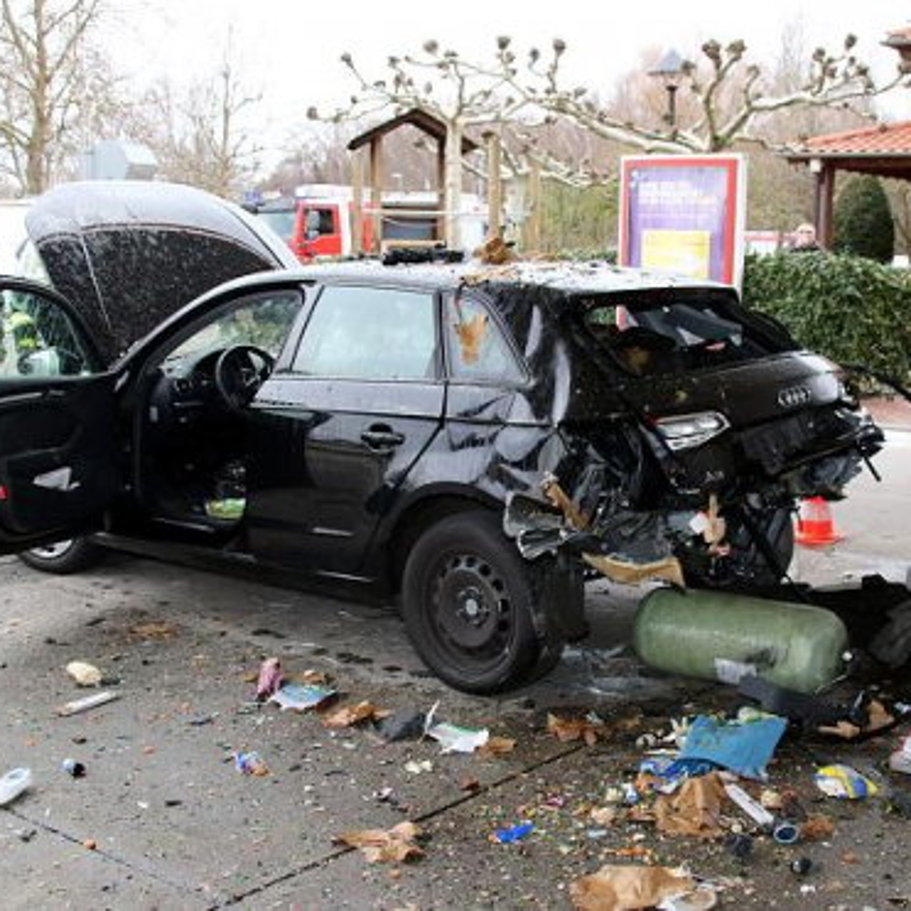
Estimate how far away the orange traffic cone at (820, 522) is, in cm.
764.3
